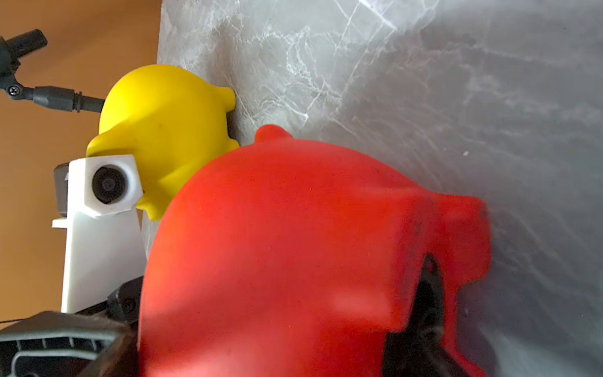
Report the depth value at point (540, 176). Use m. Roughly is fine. about 0.11 metres
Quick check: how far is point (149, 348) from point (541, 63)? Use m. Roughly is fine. about 0.14 metres
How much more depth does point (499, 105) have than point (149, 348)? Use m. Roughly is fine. about 0.04 metres
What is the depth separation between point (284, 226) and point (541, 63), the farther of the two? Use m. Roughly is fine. about 0.03 metres
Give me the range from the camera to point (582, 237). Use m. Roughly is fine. about 0.10 metres
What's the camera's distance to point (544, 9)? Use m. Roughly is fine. about 0.11 metres
